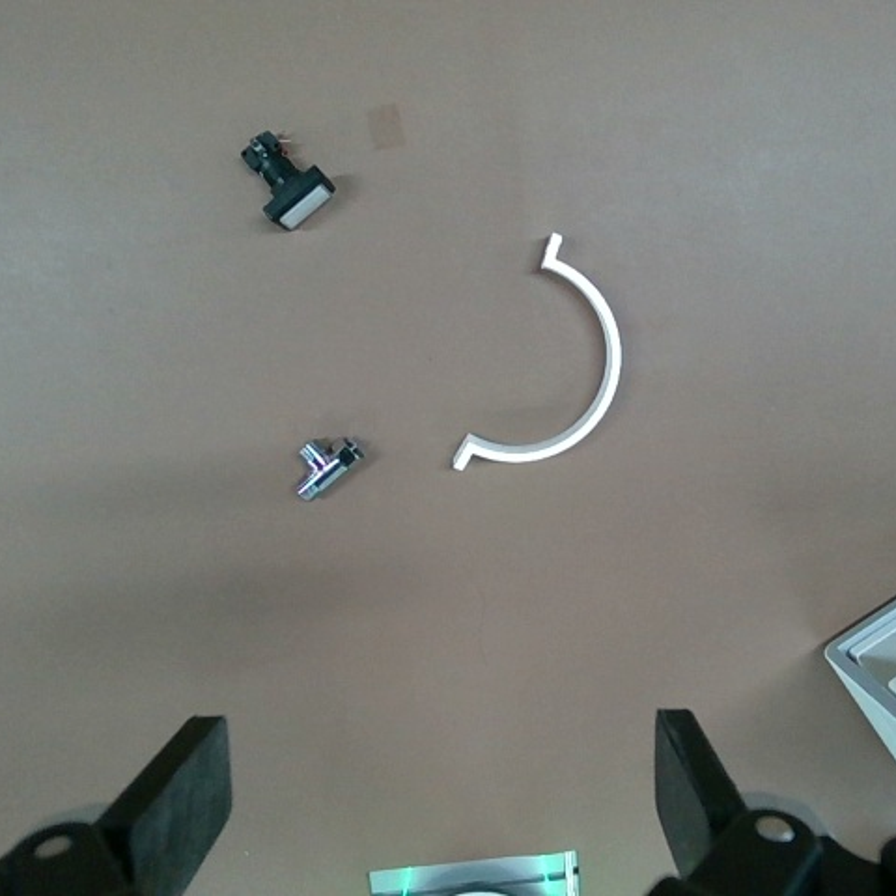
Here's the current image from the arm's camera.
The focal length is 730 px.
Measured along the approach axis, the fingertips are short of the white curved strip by 418 mm.
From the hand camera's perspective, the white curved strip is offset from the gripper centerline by 33 mm up.
